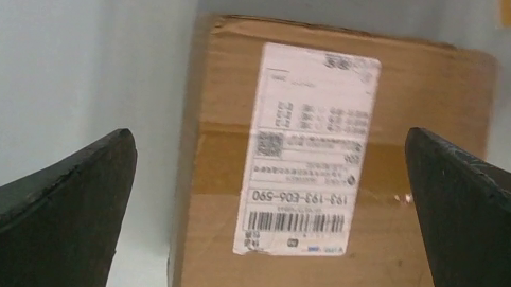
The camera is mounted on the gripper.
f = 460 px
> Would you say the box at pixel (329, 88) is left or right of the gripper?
Right
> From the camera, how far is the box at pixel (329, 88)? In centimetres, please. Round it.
28 cm
